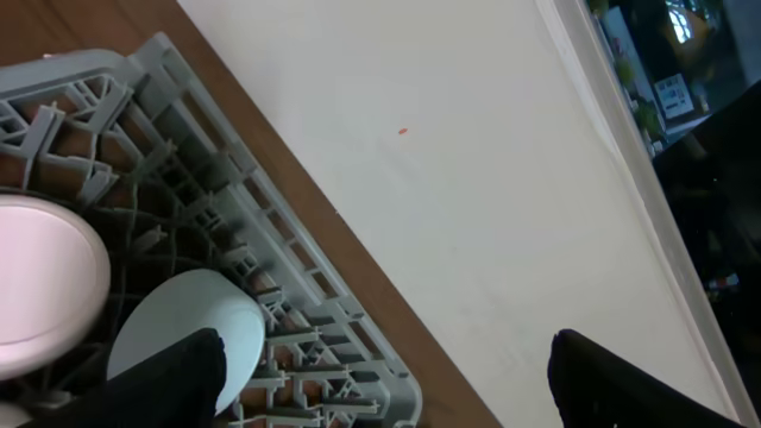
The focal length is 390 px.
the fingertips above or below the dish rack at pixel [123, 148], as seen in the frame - below
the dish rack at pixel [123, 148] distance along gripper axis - 28.3 centimeters
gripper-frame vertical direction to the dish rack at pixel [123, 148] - down
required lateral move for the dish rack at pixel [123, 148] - left
